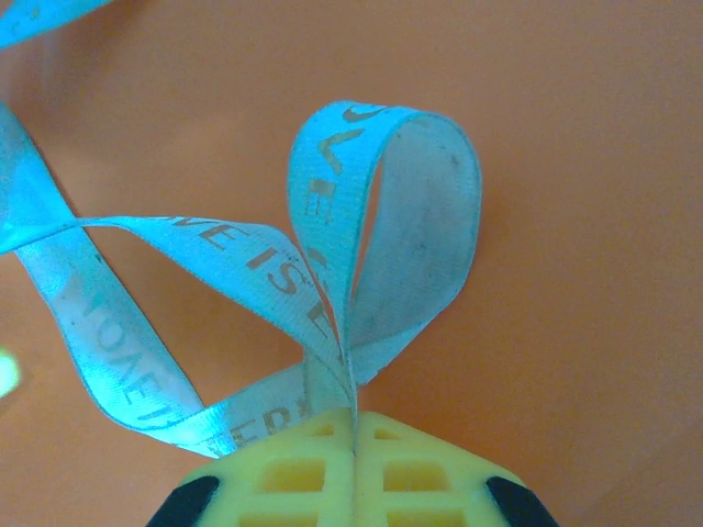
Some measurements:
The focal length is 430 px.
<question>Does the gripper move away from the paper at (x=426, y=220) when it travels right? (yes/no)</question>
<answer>No</answer>
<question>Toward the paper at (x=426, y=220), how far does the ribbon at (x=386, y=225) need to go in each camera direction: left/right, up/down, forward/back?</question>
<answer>Right: 9mm, up: 1mm, back: 2mm</answer>
